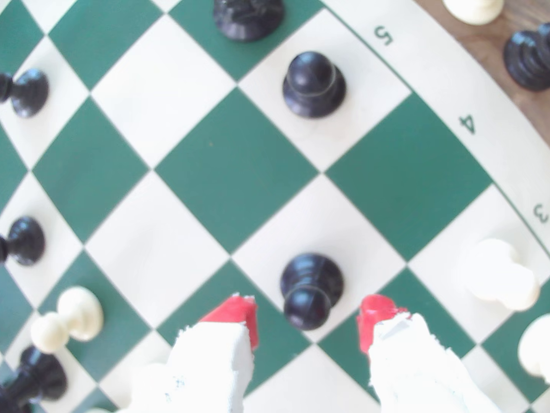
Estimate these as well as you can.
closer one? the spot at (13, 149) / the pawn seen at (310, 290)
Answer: The pawn seen at (310, 290).
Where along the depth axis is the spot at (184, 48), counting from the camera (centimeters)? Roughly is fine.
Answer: 14 centimeters.
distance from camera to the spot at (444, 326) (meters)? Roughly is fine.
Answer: 0.13 meters.
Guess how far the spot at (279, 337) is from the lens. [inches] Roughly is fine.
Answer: 6 inches.
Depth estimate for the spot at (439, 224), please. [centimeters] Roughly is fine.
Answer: 13 centimeters.
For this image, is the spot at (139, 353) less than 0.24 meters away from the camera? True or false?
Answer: True.
